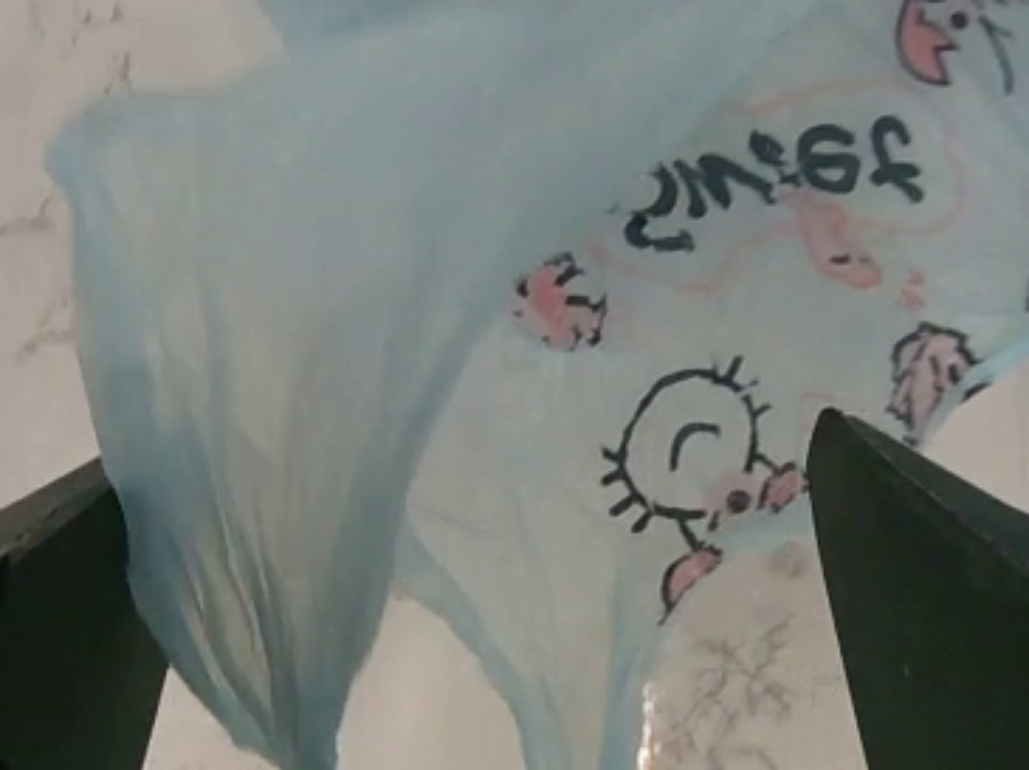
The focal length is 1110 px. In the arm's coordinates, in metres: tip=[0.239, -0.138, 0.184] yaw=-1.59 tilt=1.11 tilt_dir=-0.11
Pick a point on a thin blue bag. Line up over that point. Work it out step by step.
Thin blue bag: pixel (700, 83)
Spot straight below the gripper: (409, 505)
Error right in the image ~ 0.084 m
Error up in the image ~ 0.122 m
Image right, in the arm's axes = (cos(yaw), sin(yaw)) = (cos(-1.59), sin(-1.59)) = (-0.019, -1.000)
Image up, in the arm's axes = (-sin(yaw), cos(yaw)) = (1.000, -0.019)
Move = error right * image right + error up * image up = 0.084 * (-0.019, -1.000) + 0.122 * (1.000, -0.019) = (0.120, -0.086) m
Goal = tip + move = (0.239, -0.138) + (0.120, -0.086) = (0.359, -0.224) m
Distance to move = sqrt(0.120**2 + (-0.086)**2) = 0.148 m
Lined up before moving (within 0.02 m)? 0.148 >= 0.02, so no
